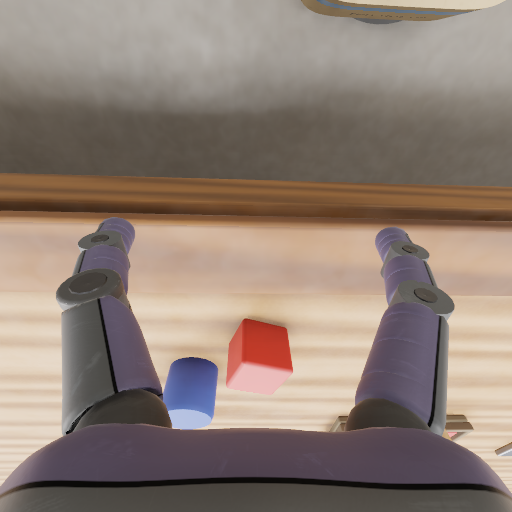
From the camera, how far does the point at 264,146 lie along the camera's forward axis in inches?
36.10

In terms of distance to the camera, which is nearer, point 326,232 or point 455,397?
point 326,232

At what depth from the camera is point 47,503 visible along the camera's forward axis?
0.031 meters

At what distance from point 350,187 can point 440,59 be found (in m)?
0.828

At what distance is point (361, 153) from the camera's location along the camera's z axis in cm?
94.0

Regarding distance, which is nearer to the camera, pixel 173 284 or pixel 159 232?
pixel 159 232

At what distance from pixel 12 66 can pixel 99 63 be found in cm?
27.0

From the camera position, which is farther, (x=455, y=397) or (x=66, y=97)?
(x=66, y=97)

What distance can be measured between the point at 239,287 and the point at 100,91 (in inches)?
38.04

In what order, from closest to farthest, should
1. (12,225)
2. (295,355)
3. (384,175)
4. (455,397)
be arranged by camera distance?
(12,225)
(295,355)
(455,397)
(384,175)

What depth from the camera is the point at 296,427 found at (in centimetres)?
43.7

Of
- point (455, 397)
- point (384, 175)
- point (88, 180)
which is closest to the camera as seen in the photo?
point (88, 180)

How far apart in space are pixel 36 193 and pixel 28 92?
855mm

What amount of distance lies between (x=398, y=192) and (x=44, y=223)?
369mm

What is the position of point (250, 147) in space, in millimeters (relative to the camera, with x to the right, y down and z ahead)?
(-21, -409, 918)

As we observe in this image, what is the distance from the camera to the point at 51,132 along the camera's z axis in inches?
34.32

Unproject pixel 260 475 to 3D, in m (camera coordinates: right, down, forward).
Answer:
(0.001, 0.029, 0.033)

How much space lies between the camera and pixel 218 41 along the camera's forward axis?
73.3 centimetres

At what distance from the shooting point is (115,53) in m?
0.744

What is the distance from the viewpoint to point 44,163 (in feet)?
3.070

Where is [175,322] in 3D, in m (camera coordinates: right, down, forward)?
(-0.082, 0.068, 0.248)

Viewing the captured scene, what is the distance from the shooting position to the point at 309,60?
0.765 meters

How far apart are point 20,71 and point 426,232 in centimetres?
118.7
